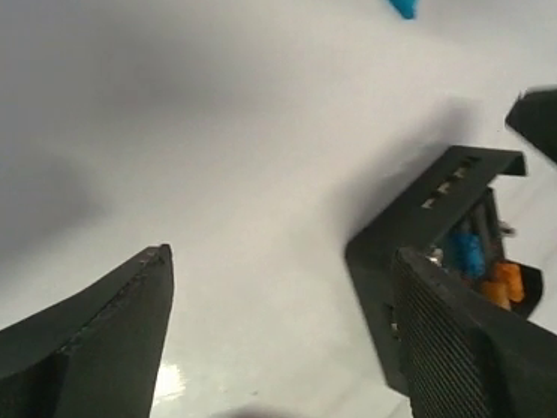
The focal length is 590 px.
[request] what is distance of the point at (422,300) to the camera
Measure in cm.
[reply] ~12.1 centimeters
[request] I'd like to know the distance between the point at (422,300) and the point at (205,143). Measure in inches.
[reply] ~3.5 inches
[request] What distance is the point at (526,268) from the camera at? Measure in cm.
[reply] ~28.3 centimeters
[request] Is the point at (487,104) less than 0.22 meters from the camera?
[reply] No
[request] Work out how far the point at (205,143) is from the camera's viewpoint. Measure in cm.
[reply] ~18.2 centimeters
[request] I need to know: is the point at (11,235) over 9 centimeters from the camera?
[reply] Yes
